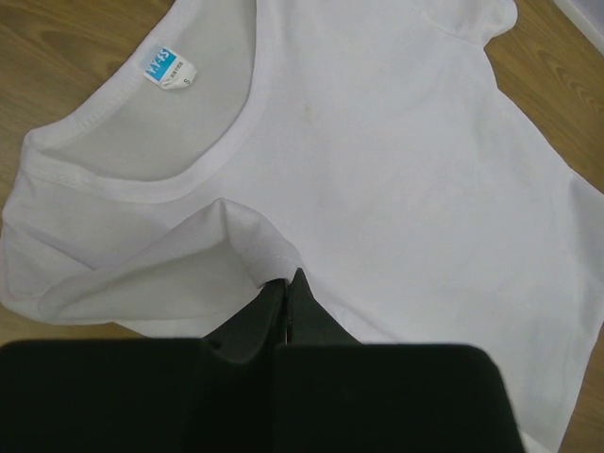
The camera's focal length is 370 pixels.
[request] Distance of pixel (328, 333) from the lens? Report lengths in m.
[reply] Around 0.083 m.
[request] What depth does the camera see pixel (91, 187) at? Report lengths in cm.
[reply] Around 22.6 cm.
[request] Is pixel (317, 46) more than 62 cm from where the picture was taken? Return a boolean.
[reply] False
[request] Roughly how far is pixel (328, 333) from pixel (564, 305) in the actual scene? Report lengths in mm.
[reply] Around 461 mm.
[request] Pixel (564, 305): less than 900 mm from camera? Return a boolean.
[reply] True
